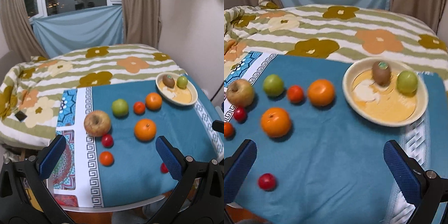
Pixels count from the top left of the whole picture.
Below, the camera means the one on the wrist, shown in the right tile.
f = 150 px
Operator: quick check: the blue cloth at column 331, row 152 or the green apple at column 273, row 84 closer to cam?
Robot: I'd say the blue cloth.
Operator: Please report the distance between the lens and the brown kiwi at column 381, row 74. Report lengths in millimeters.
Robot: Roughly 328 mm from the viewpoint.
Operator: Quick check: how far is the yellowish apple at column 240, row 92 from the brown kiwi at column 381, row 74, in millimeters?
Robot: About 325 mm apart.
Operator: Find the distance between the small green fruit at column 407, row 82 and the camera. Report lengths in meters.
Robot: I'd say 0.296 m.
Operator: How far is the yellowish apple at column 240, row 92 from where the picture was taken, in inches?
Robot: About 12.3 in.
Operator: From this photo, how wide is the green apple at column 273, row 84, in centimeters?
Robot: Close to 5.3 cm.
